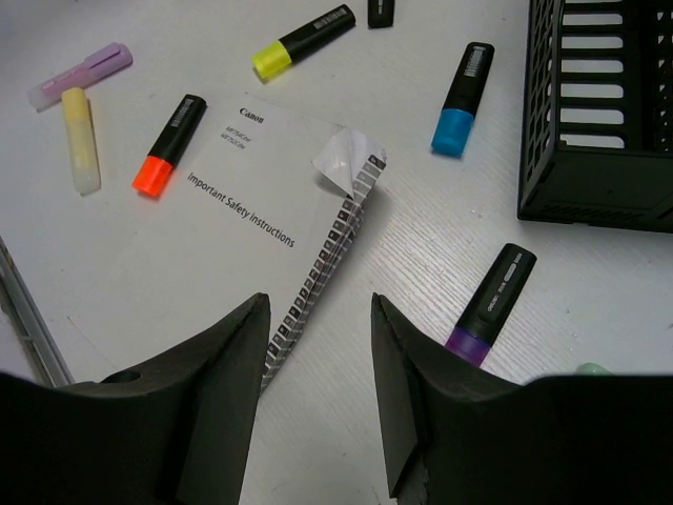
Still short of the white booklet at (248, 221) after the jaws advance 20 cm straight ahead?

no

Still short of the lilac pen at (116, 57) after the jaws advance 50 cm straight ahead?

no

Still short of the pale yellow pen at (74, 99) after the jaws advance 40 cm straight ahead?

no

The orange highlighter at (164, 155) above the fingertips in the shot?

yes

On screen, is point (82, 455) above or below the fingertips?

below

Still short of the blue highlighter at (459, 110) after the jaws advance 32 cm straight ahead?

no

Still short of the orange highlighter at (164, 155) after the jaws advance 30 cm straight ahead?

no

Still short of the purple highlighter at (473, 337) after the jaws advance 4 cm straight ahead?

yes

